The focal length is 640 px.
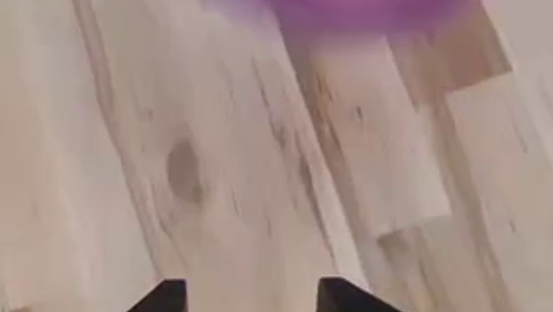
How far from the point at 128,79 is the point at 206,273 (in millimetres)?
108

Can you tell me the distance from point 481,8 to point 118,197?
0.190m

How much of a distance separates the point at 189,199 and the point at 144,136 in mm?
41

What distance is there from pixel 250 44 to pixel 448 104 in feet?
0.317

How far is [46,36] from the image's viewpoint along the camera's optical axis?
338mm

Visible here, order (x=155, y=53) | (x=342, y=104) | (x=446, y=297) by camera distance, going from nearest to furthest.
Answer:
1. (x=446, y=297)
2. (x=342, y=104)
3. (x=155, y=53)

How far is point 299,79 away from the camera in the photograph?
1.007 feet

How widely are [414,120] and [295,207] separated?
0.215ft

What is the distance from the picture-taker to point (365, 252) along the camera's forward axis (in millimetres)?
286

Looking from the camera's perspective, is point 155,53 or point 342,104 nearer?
point 342,104

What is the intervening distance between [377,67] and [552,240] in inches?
4.12

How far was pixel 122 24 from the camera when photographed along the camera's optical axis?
33.0 centimetres

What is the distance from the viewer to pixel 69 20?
0.337 m

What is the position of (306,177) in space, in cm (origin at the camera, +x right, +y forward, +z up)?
(1.3, 29.7, -1.0)

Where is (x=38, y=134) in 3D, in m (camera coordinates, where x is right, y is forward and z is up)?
(-0.127, 0.328, 0.012)

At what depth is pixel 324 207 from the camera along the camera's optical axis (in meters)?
0.293

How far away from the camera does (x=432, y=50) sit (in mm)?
298

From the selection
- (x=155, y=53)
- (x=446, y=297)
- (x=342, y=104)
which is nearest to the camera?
(x=446, y=297)

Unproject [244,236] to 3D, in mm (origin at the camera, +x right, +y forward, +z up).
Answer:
(-16, 297, -38)

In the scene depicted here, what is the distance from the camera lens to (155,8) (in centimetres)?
32.9

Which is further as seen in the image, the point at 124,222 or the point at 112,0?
the point at 112,0

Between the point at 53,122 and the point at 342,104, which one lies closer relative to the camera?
the point at 342,104

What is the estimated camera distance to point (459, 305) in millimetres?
275
